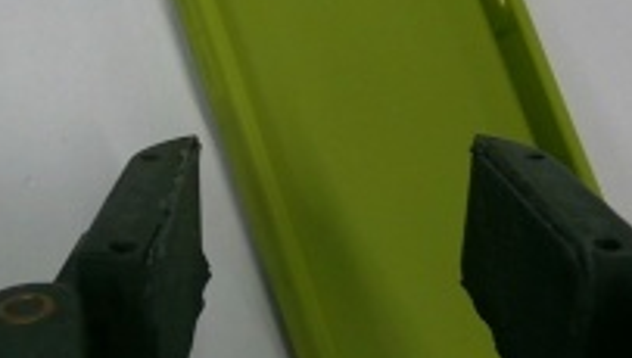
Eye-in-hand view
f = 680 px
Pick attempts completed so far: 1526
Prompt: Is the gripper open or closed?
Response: The gripper is open, with a wide gap between its fingers.

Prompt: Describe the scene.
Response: A shallow yellow-green tray-like object with raised edges lies at an angle on a pale surface. Two dark gripper fingers reach in from the lower left and lower right, with the green object between and beneath them.

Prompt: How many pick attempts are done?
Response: 1526 pick attempts

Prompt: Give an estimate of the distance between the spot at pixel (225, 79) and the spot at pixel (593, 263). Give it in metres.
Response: Looks like 0.082m.

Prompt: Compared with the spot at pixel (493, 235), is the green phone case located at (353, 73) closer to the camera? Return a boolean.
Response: False

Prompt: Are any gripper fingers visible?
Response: Yes, two dark gripper fingers are visible.

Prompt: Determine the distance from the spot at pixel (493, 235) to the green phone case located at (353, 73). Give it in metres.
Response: Around 0.065m.

